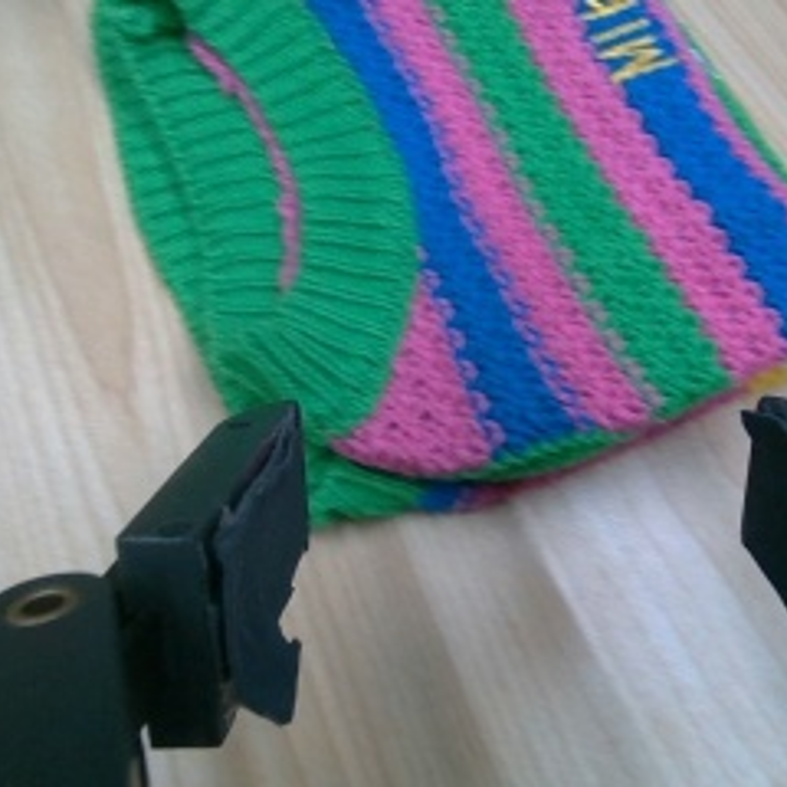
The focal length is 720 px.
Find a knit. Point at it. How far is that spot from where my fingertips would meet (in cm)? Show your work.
Where the fingertips would meet: at (524, 434), depth ≈ 11.2 cm
Knit: at (496, 254), depth ≈ 14.1 cm
Forward = object depth − fingertip depth = 14.1 − 11.2 = 2.9 cm
Right of the fingertips ≈ -0.3 cm
Down from the fingertips ≈ -3.4 cm
Straight-line distance = √(forward² + right² + down²) = √(2.9² + (-0.3)² + (-3.4)²) = 4.5 cm
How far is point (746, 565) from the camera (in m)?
0.14
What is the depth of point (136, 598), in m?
0.07
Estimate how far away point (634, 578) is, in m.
0.14
